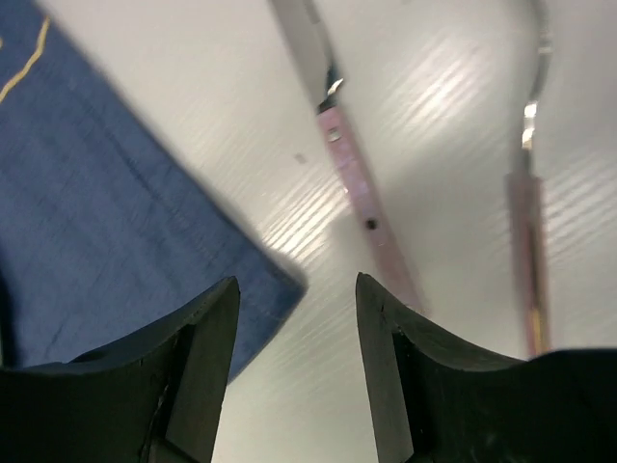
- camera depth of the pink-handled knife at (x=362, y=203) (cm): 18.9
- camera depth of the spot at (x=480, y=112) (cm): 16.5
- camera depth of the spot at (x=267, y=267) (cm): 20.5
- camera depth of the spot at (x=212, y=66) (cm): 20.0
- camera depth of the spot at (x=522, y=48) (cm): 15.6
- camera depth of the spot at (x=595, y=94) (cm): 15.1
